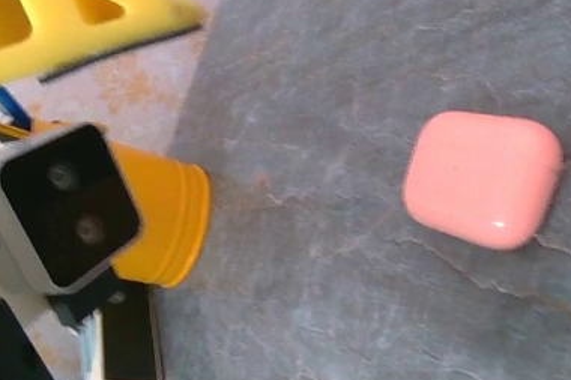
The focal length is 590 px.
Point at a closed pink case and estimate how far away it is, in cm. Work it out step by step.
Location: (484, 180)
Endpoints: (461, 239), (502, 115)
Apparent size = √((502 − 461)² + (239 − 115)²) = 131 px
Real size ≈ 4.4 cm
Depth = focal length × real size ÷ apparent size = 590 × 4.4 ÷ 131 = 19.8 cm
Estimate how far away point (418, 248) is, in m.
0.240
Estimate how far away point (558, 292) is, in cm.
18.7
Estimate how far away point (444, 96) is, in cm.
24.8
